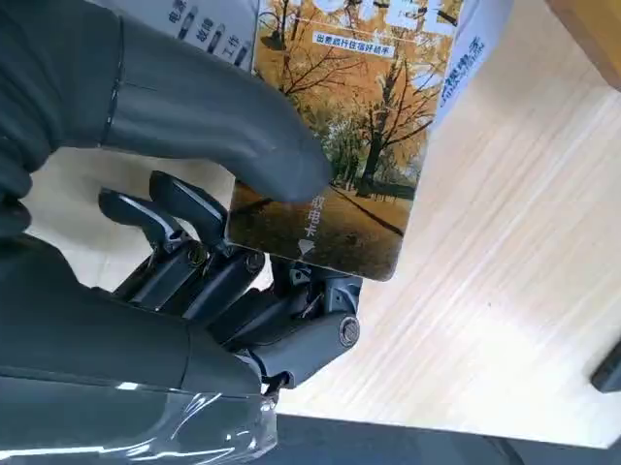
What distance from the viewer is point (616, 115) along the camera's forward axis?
0.713 feet

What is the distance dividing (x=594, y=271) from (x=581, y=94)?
13.9cm

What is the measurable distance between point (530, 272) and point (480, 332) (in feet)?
0.17

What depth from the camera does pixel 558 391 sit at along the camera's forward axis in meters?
0.36

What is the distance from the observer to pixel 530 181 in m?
0.22

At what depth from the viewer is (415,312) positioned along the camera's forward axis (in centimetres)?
25.3

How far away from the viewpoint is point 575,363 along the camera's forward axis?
13.64 inches

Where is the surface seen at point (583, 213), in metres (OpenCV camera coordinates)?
(0.166, -0.011, 0.250)

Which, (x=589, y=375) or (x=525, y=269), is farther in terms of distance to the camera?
(x=589, y=375)

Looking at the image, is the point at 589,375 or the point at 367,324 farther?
the point at 589,375

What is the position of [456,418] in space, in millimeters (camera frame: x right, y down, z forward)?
(119, 152, 335)

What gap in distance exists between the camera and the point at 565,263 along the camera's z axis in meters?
0.27

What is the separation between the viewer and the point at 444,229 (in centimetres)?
22.5

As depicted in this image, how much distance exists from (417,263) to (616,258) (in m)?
0.16

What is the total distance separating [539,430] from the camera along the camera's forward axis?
1.299 feet

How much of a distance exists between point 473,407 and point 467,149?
0.23 m
